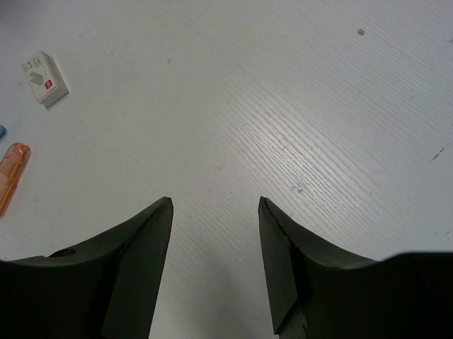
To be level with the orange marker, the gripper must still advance 11 centimeters.
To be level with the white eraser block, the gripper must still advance 19 centimeters.
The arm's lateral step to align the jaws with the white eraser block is 20 centimeters to the left.
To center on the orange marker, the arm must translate left.
